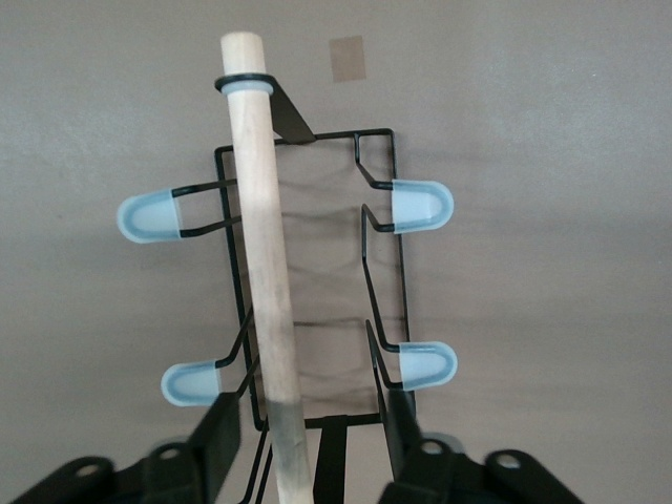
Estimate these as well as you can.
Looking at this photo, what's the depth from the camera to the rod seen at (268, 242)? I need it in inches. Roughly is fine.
6 inches.
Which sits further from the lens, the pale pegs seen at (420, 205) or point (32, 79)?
Point (32, 79).
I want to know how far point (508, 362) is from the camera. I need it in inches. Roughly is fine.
13 inches.
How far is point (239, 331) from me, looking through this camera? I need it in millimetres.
321 millimetres.
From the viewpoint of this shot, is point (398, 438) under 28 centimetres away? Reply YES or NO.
YES.
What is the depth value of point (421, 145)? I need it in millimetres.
300 millimetres.
